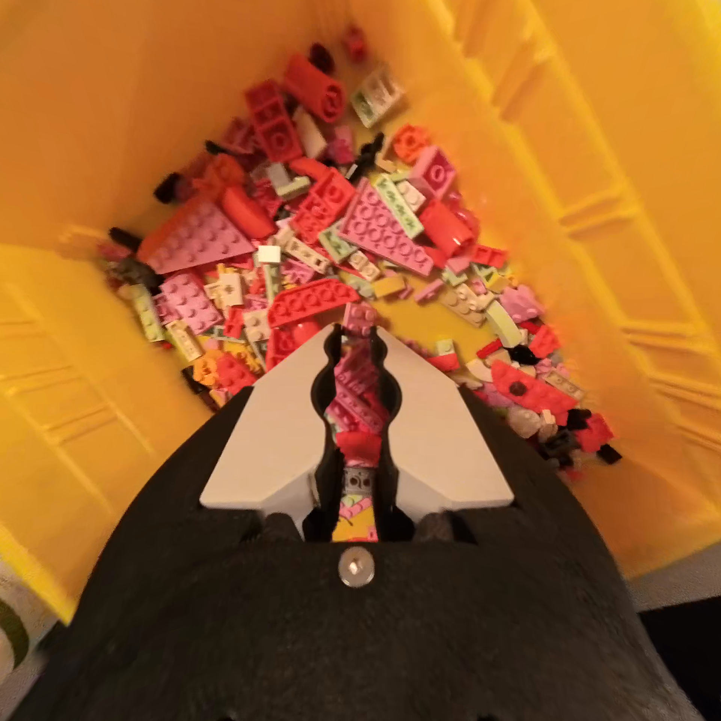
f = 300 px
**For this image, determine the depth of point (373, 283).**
15.5 cm

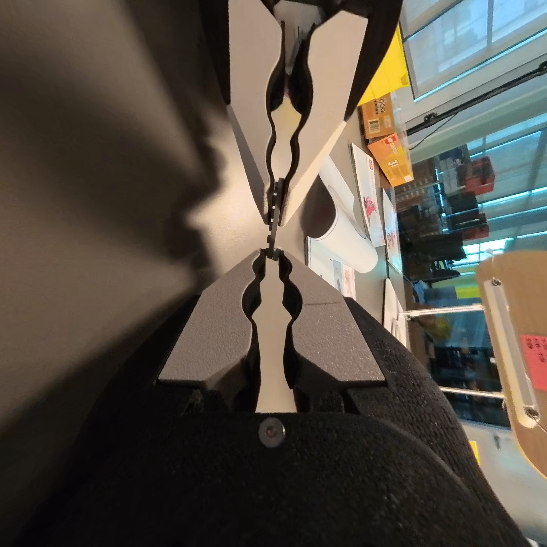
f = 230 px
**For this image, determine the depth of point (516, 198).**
427.3 cm

